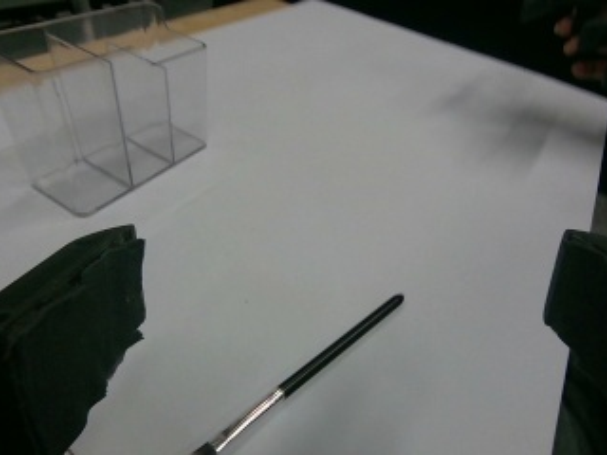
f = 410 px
the surface at column 217, row 317 depth value (cm): 24
the surface at column 437, row 55 depth value (cm): 62
the surface at column 116, row 321 depth value (cm): 8
the surface at column 95, row 340 depth value (cm): 7
the surface at column 545, row 285 depth value (cm): 30
the surface at column 165, row 319 depth value (cm): 23
the surface at column 33, row 258 z distance from camera (cm): 25
